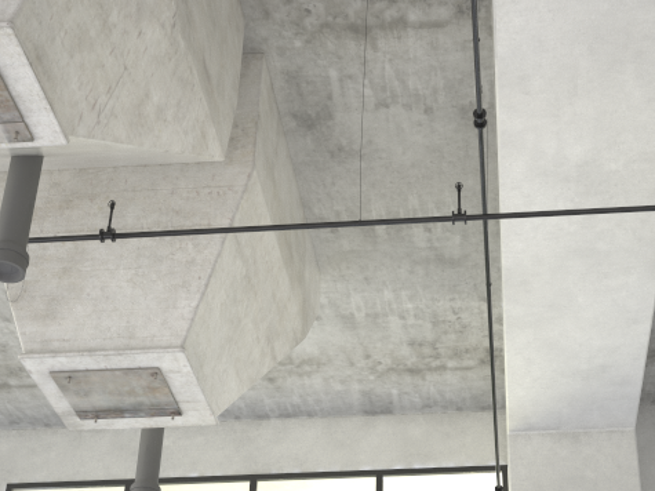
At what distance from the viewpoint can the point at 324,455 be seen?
560 inches

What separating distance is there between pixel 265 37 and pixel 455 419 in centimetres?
604

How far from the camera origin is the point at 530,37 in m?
8.66

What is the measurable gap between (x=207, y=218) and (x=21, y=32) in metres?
3.05

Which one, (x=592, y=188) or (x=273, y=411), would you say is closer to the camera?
(x=592, y=188)

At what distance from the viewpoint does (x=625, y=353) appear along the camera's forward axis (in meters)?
11.8

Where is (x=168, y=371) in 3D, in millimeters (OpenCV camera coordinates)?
(-1096, 880, 8533)

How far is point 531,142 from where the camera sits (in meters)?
9.49

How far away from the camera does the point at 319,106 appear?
10.4m

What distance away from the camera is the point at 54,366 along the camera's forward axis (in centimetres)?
854

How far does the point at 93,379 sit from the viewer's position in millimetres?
8632

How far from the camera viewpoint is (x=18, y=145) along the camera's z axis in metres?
6.64

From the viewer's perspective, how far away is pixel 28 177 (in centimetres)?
756

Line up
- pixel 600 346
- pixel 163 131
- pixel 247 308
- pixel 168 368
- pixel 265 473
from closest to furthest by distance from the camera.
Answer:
1. pixel 163 131
2. pixel 168 368
3. pixel 247 308
4. pixel 600 346
5. pixel 265 473

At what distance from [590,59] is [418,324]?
15.5 feet

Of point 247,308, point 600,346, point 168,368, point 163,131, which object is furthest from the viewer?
point 600,346

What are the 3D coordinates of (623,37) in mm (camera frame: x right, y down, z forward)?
(2069, -1435, 8608)

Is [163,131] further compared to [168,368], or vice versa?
[168,368]

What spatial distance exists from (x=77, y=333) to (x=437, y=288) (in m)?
4.73

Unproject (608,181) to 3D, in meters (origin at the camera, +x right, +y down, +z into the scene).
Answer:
(2.26, -0.52, 9.78)

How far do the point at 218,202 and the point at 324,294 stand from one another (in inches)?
142

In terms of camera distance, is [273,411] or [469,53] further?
[273,411]

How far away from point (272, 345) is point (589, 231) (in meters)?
2.86
